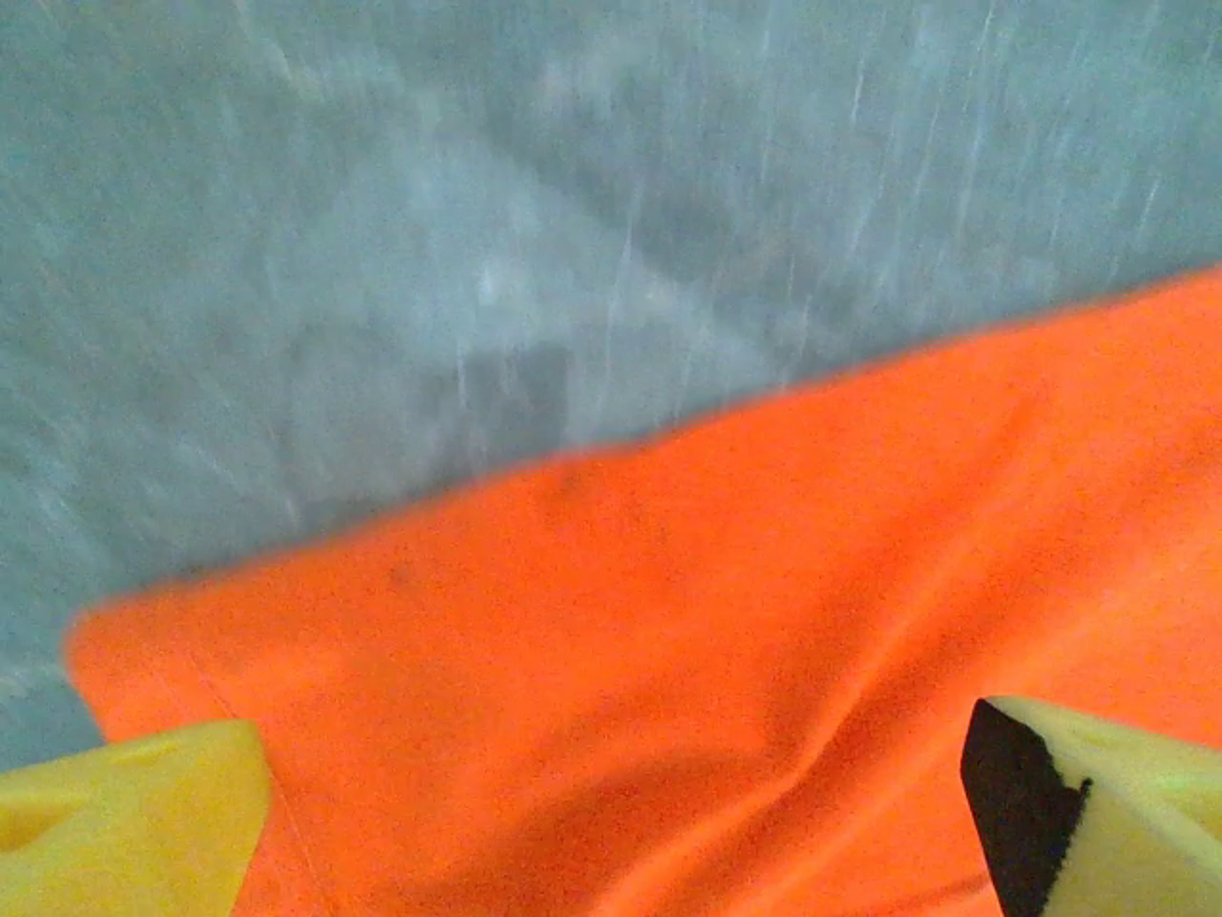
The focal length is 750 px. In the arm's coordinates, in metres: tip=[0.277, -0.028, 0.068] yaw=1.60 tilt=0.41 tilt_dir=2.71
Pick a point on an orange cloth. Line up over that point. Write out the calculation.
Orange cloth: at (663, 677)
Spot straight below the gripper: (560, 612)
Offset right in the image ~ 0.021 m
Offset up in the image ~ -0.015 m
Image right, in the arm's axes = (cos(yaw), sin(yaw)) = (cos(1.60), sin(1.60)) = (-0.029, 1.000)
Image up, in the arm's axes = (-sin(yaw), cos(yaw)) = (-1.000, -0.029)
Move = offset right * image right + offset up * image up = 0.021 * (-0.029, 1.000) + (-0.015) * (-1.000, -0.029) = (0.014, 0.021) m
New position = tip + move = (0.277, -0.028) + (0.014, 0.021) = (0.291, -0.007) m
Length of the move = sqrt(0.014**2 + 0.021**2) = 0.025 m
Lined up before moving (within 0.02 m)? 0.025 >= 0.02, so no
